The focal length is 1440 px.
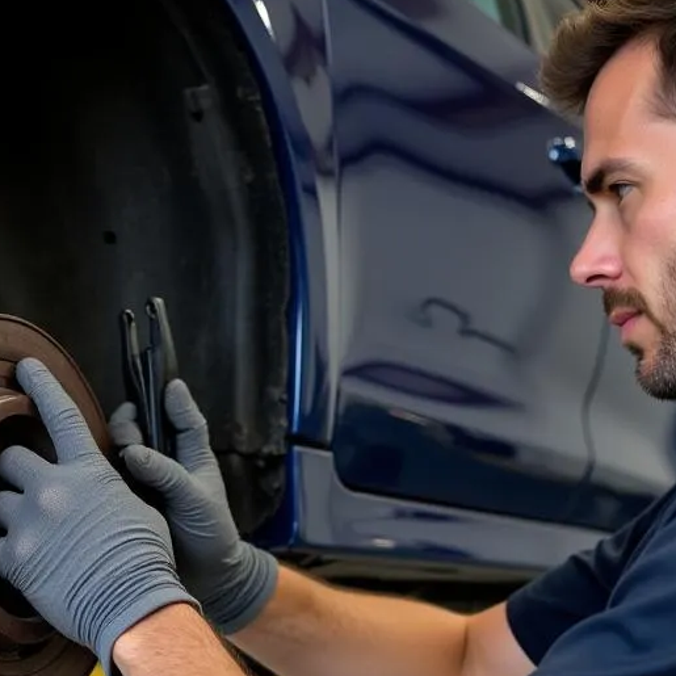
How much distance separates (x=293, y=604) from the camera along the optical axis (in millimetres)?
1300

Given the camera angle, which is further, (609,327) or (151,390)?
(609,327)

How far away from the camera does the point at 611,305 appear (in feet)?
3.67

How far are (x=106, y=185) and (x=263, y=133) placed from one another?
0.51 feet

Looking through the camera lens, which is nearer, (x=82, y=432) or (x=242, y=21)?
(x=82, y=432)

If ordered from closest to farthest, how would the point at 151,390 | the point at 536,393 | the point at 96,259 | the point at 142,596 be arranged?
the point at 142,596 → the point at 151,390 → the point at 96,259 → the point at 536,393

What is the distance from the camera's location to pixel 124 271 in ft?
4.22

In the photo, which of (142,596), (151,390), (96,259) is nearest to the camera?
(142,596)

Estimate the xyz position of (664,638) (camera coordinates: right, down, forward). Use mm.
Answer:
(179, 164, 783)

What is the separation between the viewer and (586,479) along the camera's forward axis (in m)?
1.75

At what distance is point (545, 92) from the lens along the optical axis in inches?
50.1

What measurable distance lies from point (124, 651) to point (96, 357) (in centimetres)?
41

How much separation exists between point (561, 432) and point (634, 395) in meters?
0.30

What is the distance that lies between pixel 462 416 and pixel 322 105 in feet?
1.19

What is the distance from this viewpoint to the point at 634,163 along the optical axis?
1.07 metres

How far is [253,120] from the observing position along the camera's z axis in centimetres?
123

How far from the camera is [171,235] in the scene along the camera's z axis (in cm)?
127

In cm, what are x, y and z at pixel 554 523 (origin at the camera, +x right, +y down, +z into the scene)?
(25, 22, 167)

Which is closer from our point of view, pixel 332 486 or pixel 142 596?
pixel 142 596

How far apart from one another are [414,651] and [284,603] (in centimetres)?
18

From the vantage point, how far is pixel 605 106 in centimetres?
115

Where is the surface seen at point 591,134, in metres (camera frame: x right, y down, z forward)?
(0.20, -0.16, 1.15)

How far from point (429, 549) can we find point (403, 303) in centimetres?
25
